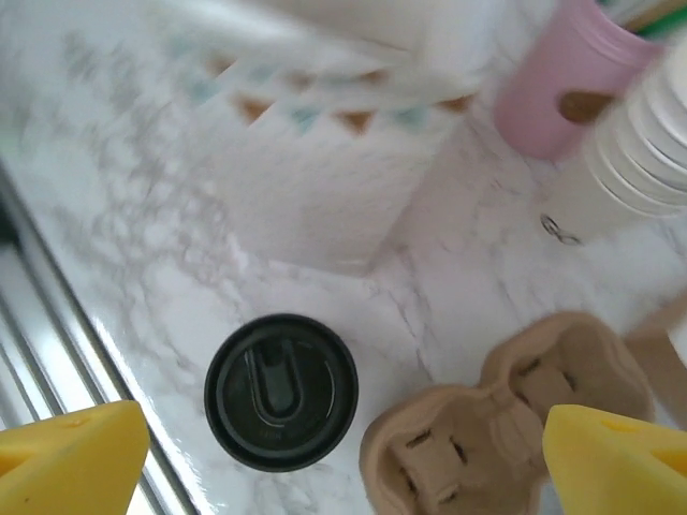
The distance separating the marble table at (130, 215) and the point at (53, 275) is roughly 0.081 metres.
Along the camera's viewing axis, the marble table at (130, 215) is 0.384 metres out.
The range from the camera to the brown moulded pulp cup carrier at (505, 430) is 0.278 metres.
